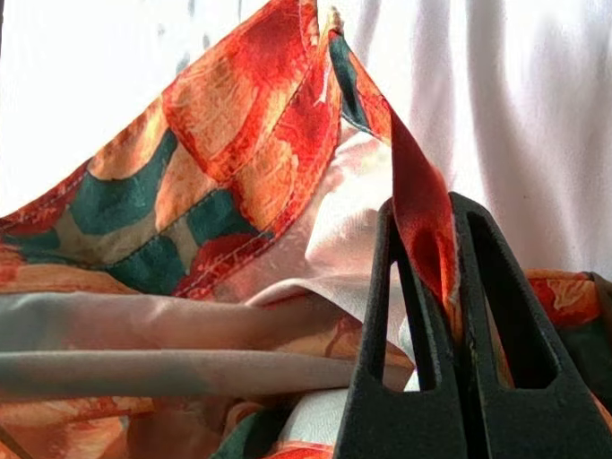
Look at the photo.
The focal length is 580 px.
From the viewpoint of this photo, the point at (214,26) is 0.387 m away.
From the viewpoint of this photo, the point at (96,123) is 0.549 m away.
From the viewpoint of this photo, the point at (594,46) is 0.186 m away.
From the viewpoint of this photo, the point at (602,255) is 0.188 m away.
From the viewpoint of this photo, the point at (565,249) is 0.199 m away.
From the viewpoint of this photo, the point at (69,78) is 0.593 m away.
